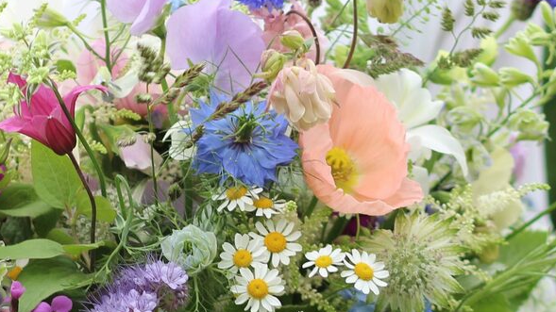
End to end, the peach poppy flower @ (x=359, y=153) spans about 6.4 cm.
